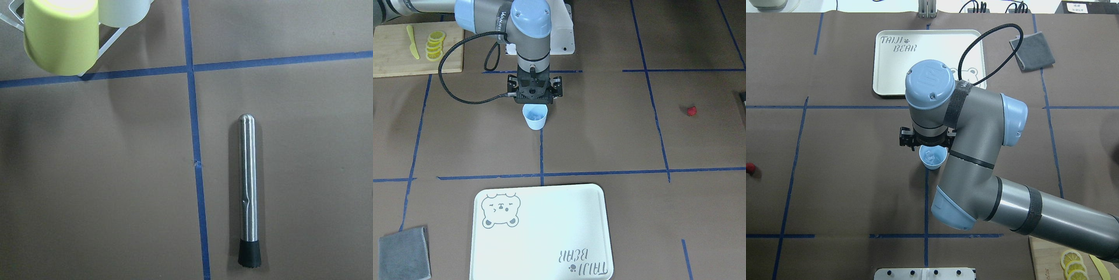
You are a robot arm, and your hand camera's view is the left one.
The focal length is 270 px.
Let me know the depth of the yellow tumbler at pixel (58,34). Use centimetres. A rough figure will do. ~24 centimetres
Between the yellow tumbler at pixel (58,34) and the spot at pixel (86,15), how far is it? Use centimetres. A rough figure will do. ~3 centimetres
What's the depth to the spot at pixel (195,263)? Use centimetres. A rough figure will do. ~39 centimetres
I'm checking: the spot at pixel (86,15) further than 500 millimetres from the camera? No
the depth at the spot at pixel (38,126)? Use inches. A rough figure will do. ~15 inches
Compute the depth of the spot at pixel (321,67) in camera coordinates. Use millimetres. ~381 millimetres
